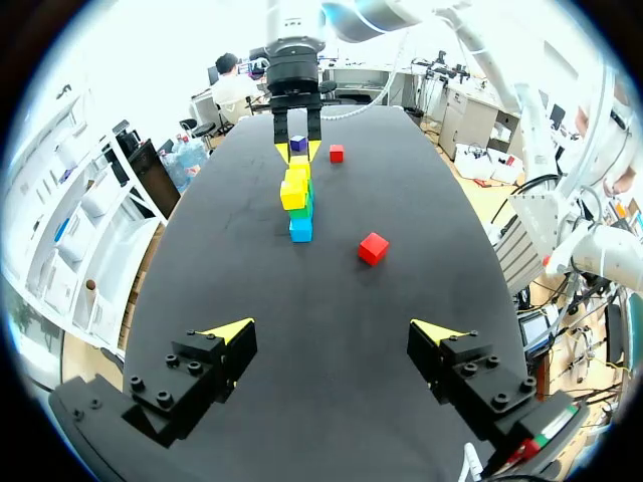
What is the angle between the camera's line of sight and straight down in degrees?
37

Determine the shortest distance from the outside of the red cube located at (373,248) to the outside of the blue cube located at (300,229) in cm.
7

